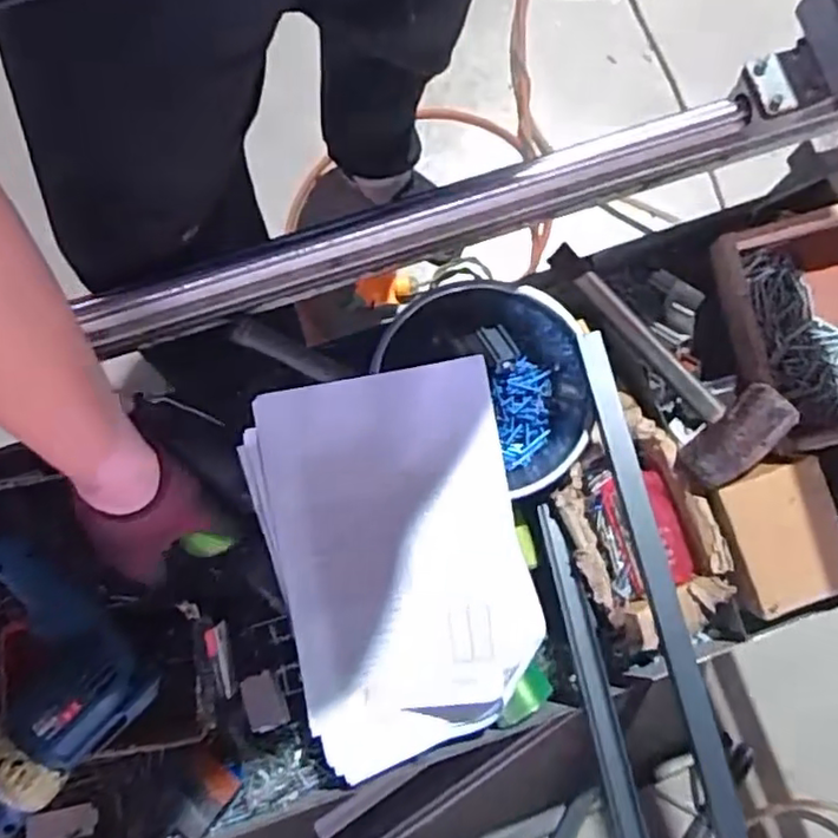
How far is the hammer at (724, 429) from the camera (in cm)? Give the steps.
Edge pixels: (551, 256), (759, 464)
Physical span parallel to the image plane ≈ 28.3 cm
Apparent span = √((759 − 551)² + (464 − 256)²) = 294 px
Focal length ≈ 730 px
Depth = focal length × physical span ÷ apparent span = 730 × 28.3 ÷ 294 = 70.3 cm
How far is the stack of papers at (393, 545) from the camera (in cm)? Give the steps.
Edge pixels: (355, 377), (439, 745)
Physical span parallel to the image plane ≈ 33.4 cm
Apparent span = √((439 − 355)² + (745 − 377)²) = 377 px
Depth = focal length × physical span ÷ apparent span = 730 × 33.4 ÷ 377 = 64.7 cm
